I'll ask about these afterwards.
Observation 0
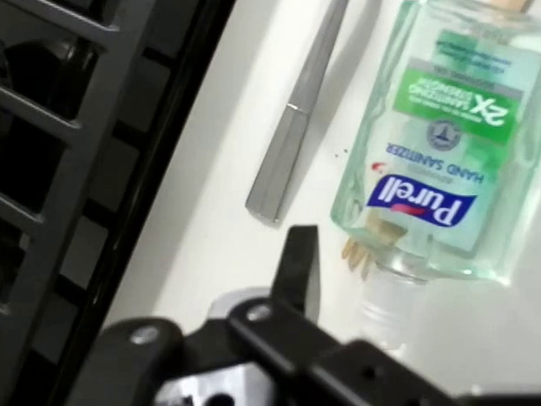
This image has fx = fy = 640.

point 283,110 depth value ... 31.5 cm
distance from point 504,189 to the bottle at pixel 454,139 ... 2.9 cm
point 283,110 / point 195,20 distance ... 6.7 cm
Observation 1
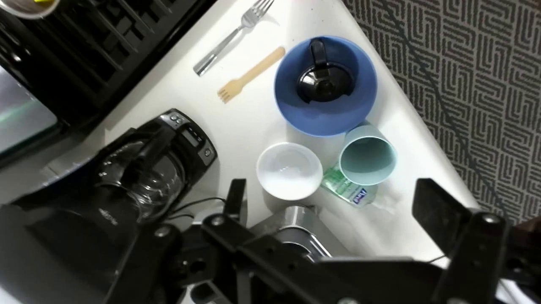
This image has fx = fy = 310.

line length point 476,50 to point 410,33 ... 28.6 cm
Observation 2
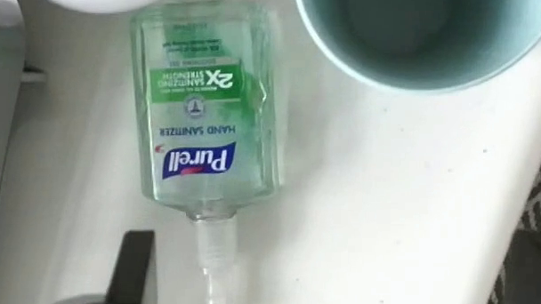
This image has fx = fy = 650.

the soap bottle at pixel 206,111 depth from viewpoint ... 32.4 cm
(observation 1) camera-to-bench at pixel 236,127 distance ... 64.9 cm
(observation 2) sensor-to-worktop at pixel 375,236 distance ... 36.0 cm
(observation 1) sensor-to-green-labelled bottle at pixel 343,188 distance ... 62.1 cm
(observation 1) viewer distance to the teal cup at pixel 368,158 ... 56.8 cm
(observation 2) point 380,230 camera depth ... 35.9 cm
